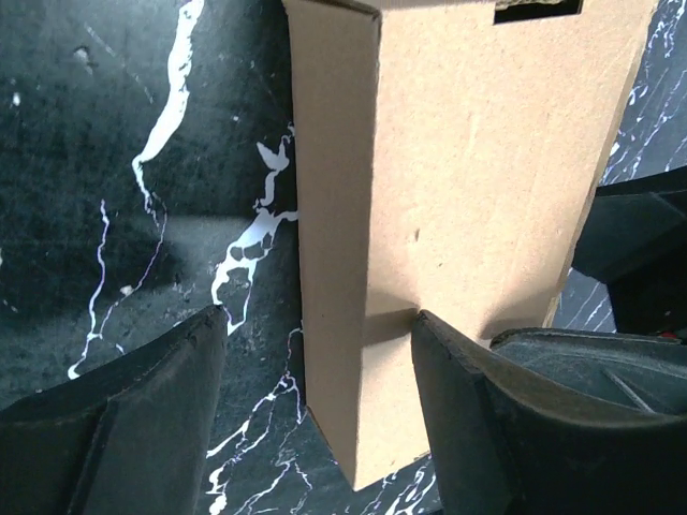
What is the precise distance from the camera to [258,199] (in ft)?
0.515

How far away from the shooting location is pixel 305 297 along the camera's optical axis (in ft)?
0.601

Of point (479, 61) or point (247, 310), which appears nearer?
point (479, 61)

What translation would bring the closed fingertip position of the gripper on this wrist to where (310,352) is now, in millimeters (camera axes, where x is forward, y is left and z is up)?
(46, 5, -21)

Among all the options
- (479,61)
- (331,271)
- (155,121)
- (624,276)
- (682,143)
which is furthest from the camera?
(682,143)

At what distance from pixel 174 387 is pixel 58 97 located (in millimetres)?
78

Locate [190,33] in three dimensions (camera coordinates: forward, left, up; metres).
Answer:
(0.121, 0.040, 0.059)

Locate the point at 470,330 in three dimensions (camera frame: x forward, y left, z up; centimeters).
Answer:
(16.5, -4.5, -2.6)

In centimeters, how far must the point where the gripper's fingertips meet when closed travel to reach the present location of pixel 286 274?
3.7

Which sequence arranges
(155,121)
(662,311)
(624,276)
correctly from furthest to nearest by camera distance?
(624,276) → (662,311) → (155,121)

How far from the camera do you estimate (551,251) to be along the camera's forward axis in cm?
16.2

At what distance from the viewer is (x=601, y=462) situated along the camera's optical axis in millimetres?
51

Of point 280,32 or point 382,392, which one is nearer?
point 280,32

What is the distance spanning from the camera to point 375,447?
0.179m

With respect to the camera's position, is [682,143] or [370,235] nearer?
[370,235]

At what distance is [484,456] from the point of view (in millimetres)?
82

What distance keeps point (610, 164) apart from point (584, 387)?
15.7 centimetres

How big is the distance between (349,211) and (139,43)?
0.069 m

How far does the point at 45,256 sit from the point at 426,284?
0.112 meters

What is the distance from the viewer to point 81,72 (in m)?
0.112

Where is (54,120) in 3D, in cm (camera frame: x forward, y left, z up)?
(11.4, 7.3, 3.5)

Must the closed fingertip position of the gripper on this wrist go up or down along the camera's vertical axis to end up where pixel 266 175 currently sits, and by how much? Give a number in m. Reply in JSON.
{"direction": "up", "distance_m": 0.046}

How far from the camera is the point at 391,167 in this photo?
11.1 centimetres

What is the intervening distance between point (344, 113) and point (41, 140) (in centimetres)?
7.7

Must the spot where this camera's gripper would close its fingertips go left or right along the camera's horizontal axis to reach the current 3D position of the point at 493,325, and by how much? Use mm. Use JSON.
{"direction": "right", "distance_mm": 63}

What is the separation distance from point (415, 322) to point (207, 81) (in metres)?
0.092

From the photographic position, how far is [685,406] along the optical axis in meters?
0.156
